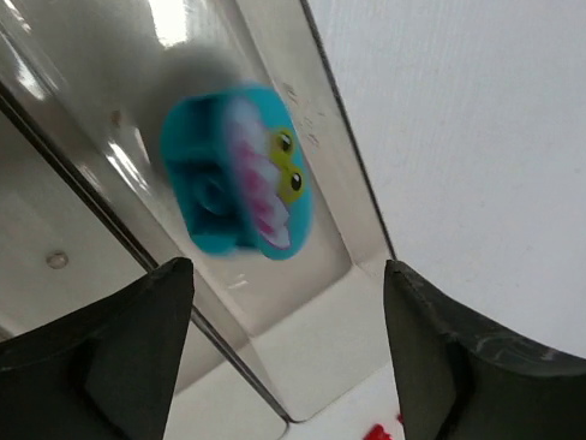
measured depth of the cyan brick near [238, 172]: 167 millimetres
measured depth of pixel [566, 192]: 347 millimetres
measured depth of pixel [97, 354]: 84 millimetres
